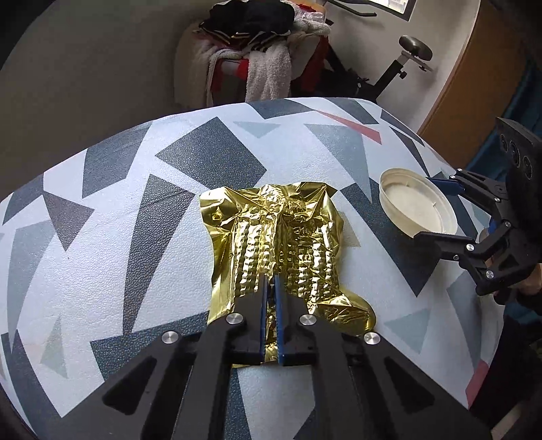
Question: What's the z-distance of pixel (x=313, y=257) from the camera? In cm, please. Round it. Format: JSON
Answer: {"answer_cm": 14}

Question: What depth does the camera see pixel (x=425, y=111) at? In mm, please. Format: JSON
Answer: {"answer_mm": 866}

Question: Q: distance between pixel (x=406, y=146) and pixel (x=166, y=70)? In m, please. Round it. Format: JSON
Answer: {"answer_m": 1.01}

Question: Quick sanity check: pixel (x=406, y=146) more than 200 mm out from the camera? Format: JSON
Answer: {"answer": true}

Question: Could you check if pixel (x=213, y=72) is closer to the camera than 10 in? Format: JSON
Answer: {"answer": false}

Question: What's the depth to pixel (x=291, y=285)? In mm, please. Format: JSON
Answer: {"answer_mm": 129}

